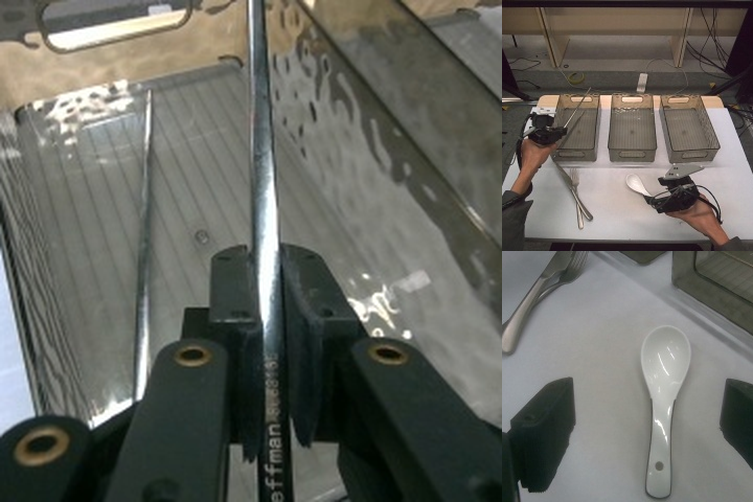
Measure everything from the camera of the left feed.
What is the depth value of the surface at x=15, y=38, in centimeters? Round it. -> Maybe 24 cm.
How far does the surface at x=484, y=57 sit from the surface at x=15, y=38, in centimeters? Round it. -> Roughly 31 cm.
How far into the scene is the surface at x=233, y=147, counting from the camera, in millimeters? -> Approximately 266 mm.
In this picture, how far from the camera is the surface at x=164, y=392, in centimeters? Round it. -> Close to 6 cm.
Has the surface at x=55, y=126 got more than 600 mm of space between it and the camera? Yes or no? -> no
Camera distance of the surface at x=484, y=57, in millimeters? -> Its depth is about 334 mm.
